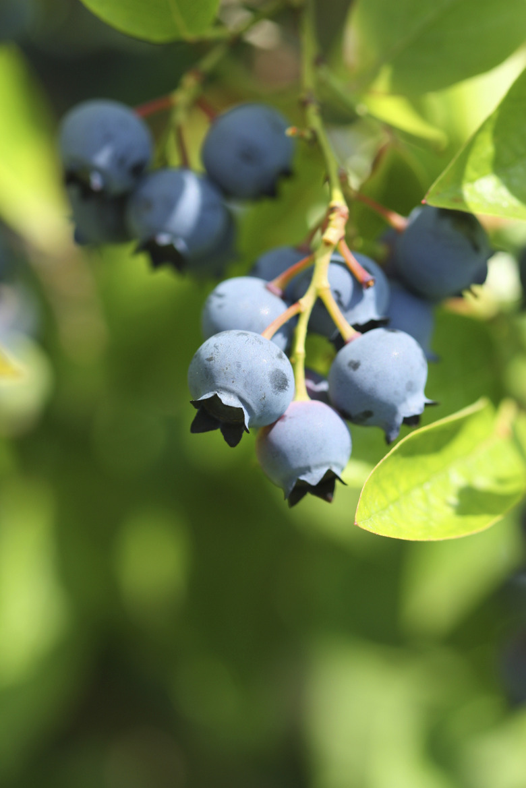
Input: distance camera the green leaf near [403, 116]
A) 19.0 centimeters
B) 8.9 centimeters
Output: A
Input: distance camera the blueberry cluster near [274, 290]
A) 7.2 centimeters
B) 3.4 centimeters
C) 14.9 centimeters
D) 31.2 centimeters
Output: C
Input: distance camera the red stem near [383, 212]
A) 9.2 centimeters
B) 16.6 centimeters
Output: B
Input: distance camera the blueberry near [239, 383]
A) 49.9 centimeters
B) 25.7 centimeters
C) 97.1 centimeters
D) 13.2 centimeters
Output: D
